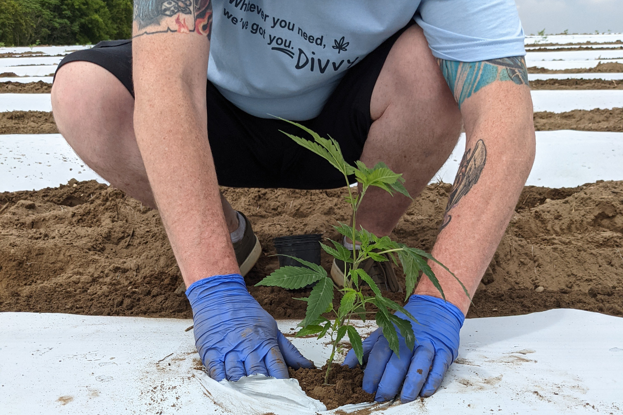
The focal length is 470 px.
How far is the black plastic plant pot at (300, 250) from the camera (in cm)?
190.4
